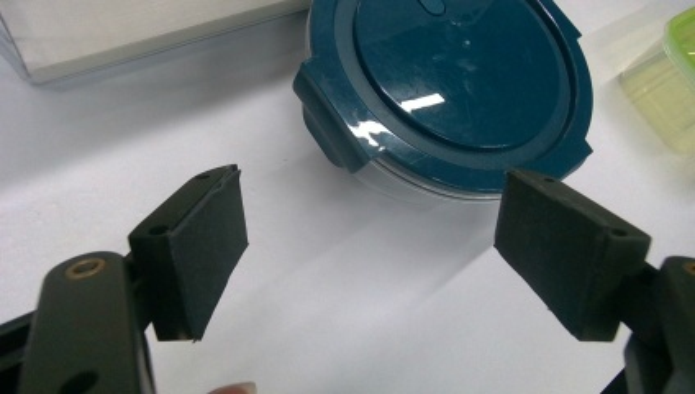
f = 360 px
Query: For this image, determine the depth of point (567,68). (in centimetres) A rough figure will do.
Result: 18 centimetres
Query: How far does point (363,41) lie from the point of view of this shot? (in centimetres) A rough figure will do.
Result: 15 centimetres
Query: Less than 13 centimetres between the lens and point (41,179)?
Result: No
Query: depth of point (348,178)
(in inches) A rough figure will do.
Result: 8 inches
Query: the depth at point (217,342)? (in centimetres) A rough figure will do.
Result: 17 centimetres
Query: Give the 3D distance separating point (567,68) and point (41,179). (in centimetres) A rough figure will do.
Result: 27 centimetres
